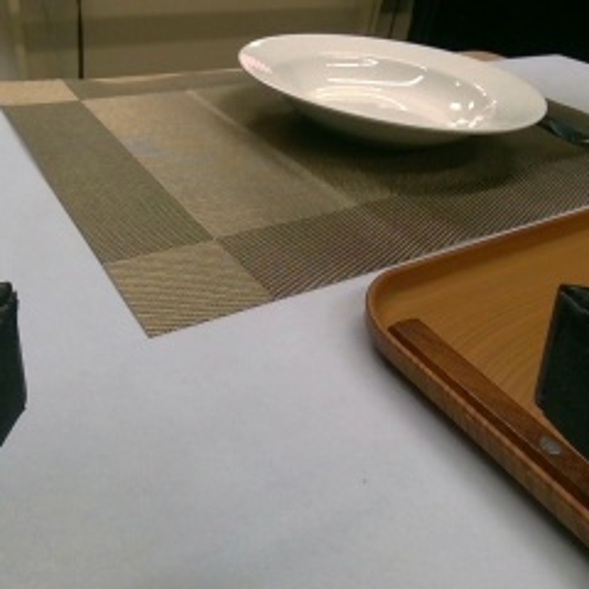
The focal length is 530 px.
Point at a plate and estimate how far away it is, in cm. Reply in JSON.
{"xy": [398, 92], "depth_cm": 43.2}
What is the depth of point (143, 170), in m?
0.305
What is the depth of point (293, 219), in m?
0.275
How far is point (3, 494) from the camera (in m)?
0.145
